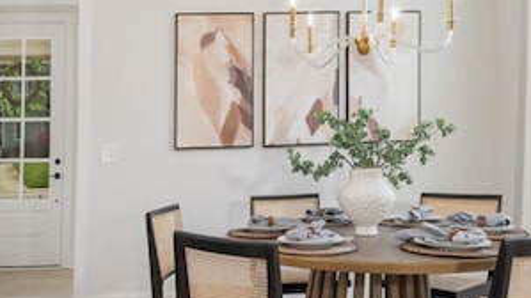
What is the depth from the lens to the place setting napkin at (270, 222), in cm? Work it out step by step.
Edge pixels: (248, 222), (301, 222)
True size parallel to the image plane: about 22.1 cm
Apparent size = 301 - 248 = 53 px
Focal length: about 640 px
Depth = focal length * true size / apparent size = 640 * 22.1 / 53 = 266.9 cm
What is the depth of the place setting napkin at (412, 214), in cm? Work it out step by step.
Edge pixels: (384, 220), (435, 212)
True size parallel to the image plane: about 23.4 cm
Apparent size = sqrt((435 - 384)^2 + (220 - 212)^2) = 52 px
Depth = focal length * true size / apparent size = 640 * 23.4 / 52 = 288.0 cm
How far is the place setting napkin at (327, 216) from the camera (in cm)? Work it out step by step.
Edge pixels: (305, 212), (352, 220)
True size parallel to the image plane: about 21.9 cm
Apparent size = sqrt((352 - 305)^2 + (220 - 212)^2) = 48 px
Depth = focal length * true size / apparent size = 640 * 21.9 / 48 = 292.0 cm
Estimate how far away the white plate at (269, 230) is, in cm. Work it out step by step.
Edge pixels: (235, 230), (296, 226)
True size parallel to the image plane: about 24.3 cm
Apparent size = sqrt((296 - 235)^2 + (230 - 226)^2) = 61 px
Depth = focal length * true size / apparent size = 640 * 24.3 / 61 = 255.0 cm
